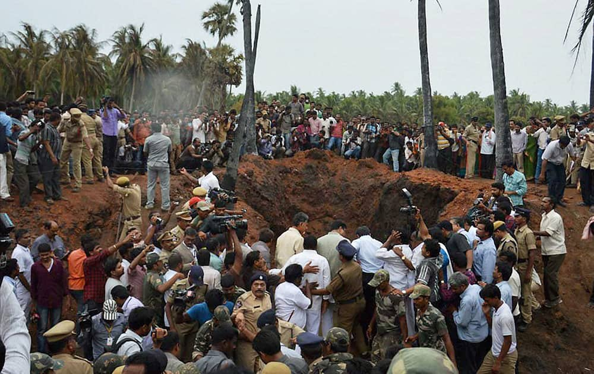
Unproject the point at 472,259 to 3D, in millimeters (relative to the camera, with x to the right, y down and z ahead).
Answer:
(2562, 1062, 7789)

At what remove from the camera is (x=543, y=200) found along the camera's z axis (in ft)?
30.8

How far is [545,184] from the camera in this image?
579 inches

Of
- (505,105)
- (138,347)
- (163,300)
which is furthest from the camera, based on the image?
(505,105)

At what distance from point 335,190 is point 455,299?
480 inches

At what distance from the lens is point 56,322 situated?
26.0 ft

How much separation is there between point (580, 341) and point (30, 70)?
116 ft

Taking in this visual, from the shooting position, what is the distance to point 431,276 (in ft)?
23.0

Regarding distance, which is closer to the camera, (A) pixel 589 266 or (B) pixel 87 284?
(B) pixel 87 284

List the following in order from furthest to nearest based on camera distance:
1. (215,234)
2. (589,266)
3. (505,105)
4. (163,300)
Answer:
(505,105) → (589,266) → (215,234) → (163,300)

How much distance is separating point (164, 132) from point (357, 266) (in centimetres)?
917

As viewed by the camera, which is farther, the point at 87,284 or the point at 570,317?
the point at 570,317

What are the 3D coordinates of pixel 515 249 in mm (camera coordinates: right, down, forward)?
(3323, 945, 8125)

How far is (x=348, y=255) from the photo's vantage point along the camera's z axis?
741 centimetres

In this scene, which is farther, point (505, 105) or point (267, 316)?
point (505, 105)

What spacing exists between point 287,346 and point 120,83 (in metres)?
42.8

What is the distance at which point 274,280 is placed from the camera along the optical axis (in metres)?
6.79

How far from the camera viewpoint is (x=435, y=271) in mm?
6988

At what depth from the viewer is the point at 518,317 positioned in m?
9.09

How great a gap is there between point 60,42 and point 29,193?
30640 millimetres

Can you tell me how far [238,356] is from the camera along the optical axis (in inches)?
222

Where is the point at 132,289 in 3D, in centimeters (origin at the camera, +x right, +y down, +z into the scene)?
(-225, 141, 728)

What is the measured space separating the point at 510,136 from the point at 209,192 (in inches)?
349
